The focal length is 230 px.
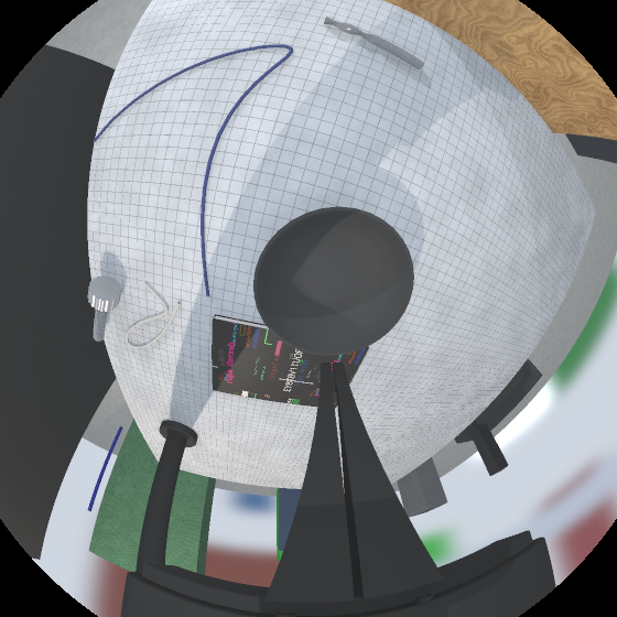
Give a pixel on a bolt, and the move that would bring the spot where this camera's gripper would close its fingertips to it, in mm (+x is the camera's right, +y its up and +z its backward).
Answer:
(103,300), offset (-257, 38, -87)

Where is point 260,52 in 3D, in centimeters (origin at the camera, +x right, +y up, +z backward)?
(-4.7, 25.1, -12.3)

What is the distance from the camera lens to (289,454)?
0.469 metres

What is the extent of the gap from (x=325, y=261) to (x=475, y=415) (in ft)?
1.977

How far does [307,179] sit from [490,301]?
1.041 feet

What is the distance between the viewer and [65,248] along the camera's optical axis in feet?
1.200

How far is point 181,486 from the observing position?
896mm

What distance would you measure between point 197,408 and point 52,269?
546 mm

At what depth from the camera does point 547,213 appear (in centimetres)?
20.7

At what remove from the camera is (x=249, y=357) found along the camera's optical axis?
29.3 centimetres

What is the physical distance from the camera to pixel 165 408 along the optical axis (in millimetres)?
370

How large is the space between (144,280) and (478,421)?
1499mm

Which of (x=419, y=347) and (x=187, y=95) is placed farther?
(x=419, y=347)

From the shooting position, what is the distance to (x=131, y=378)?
0.327 m

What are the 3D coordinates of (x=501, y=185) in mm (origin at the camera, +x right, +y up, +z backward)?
(250, 159, -196)

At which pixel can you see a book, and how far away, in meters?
[269,364], 0.301 meters

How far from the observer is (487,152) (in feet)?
0.577

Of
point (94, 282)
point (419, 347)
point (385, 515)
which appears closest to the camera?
point (385, 515)

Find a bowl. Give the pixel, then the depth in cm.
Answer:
(333, 281), 25.2 cm
